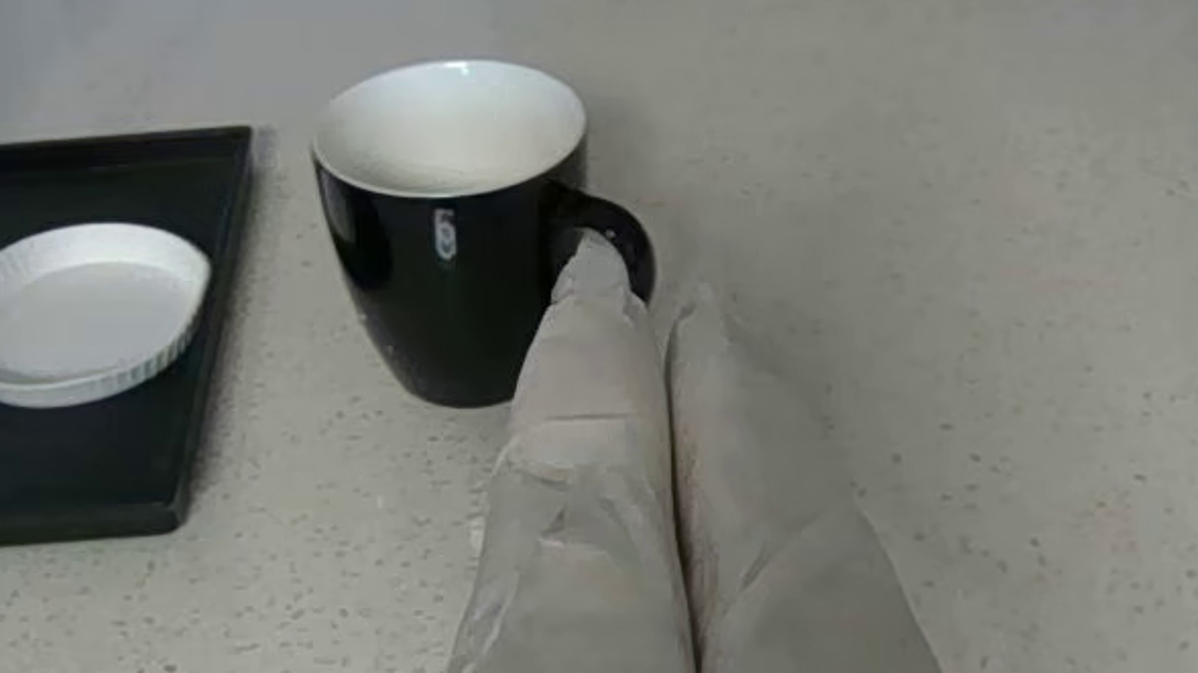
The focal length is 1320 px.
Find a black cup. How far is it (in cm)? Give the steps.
Location: (464, 125)
Endpoints: (349, 283), (585, 164)
Apparent span = √((585 - 349)² + (283 - 164)²) = 264 px
True span ≈ 7.8 cm
Depth = focal length × true span / apparent span = 1320 × 7.8 / 264 = 39.0 cm
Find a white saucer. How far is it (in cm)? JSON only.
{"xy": [66, 318], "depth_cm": 45.2}
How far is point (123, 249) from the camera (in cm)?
47.4
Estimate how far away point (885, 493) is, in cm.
38.6
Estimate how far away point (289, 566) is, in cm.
37.2
